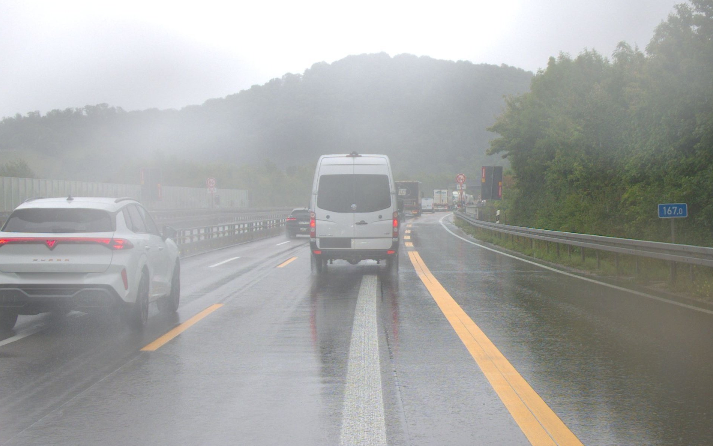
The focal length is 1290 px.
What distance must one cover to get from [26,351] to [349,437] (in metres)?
6.33

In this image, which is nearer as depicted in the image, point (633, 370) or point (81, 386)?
point (81, 386)

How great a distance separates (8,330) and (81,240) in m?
1.27

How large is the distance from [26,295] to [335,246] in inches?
539

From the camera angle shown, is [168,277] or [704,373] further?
[704,373]

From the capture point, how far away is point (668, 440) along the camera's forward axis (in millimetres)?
23387

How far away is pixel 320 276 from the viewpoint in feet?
89.5

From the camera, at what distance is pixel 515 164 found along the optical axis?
76.2 metres

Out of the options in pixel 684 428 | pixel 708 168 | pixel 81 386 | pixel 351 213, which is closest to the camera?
pixel 81 386

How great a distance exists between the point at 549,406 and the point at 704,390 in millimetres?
14623

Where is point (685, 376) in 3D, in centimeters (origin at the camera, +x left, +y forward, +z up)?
(-603, 2359, -279)

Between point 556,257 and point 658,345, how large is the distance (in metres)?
12.8

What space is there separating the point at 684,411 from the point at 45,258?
13.7 m

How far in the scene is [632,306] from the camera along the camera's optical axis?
2366cm

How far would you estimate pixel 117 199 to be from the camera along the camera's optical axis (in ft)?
46.1

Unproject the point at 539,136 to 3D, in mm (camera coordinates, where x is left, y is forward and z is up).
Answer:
(-10616, 74758, 4993)

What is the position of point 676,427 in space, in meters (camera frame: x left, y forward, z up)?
(-5.81, 23.36, -3.68)

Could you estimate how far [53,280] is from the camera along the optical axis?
13.9m

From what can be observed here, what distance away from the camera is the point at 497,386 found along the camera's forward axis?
1070 centimetres

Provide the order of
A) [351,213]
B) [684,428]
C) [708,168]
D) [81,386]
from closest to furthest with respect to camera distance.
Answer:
1. [81,386]
2. [684,428]
3. [351,213]
4. [708,168]

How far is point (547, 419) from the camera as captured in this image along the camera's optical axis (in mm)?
9125

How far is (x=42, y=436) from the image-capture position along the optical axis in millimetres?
13712
